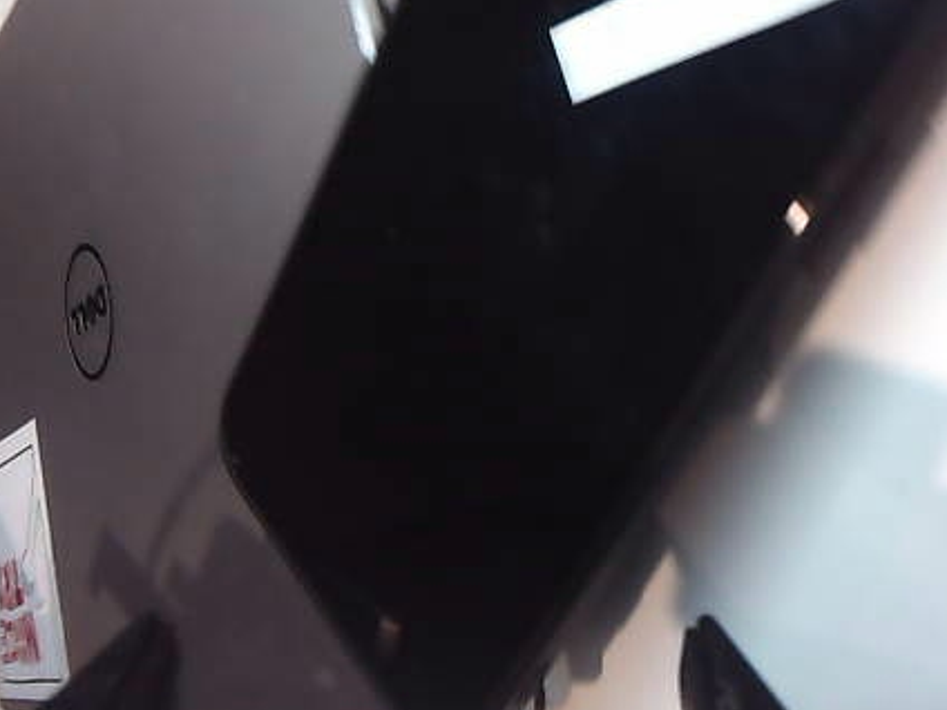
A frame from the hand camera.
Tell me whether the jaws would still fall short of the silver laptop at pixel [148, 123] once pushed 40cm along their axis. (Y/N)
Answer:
N
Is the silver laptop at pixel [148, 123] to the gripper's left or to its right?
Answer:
Left, as far as I can tell.
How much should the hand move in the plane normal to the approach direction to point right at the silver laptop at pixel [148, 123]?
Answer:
You'd move 9.2cm to the left and 2.4cm down.
